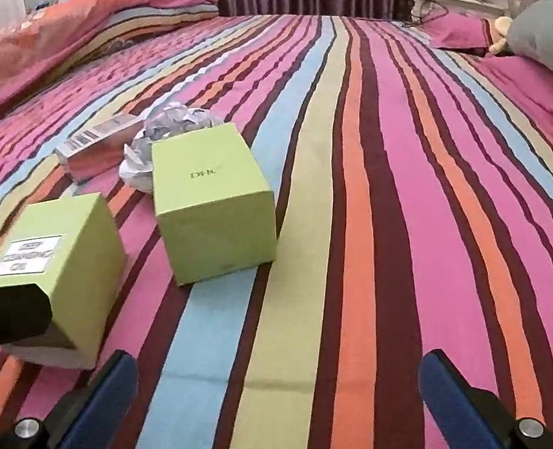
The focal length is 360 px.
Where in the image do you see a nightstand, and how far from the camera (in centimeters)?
(455, 0), 117.5 centimeters

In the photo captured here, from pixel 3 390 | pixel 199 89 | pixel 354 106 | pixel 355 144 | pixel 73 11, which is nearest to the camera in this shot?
pixel 3 390

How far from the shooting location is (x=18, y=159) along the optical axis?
347 mm

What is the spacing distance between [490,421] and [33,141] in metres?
0.51

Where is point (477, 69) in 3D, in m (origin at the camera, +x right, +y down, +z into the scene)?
(0.379, -0.304, 0.564)

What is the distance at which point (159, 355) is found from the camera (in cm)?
15.2

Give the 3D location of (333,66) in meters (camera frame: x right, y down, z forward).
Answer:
(0.086, -0.243, 0.509)

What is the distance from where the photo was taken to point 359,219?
0.22 meters

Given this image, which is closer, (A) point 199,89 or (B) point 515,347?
(B) point 515,347

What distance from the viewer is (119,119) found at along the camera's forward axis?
305 mm

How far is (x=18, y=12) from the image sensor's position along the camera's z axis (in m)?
1.64

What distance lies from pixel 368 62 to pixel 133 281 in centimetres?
52.7

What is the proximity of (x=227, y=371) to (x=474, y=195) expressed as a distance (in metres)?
0.21

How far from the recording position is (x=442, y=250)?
0.645 feet

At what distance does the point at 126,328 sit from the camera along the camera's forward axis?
16.4 centimetres

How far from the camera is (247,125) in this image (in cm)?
33.9

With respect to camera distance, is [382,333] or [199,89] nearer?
[382,333]

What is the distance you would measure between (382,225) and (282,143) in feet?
0.42
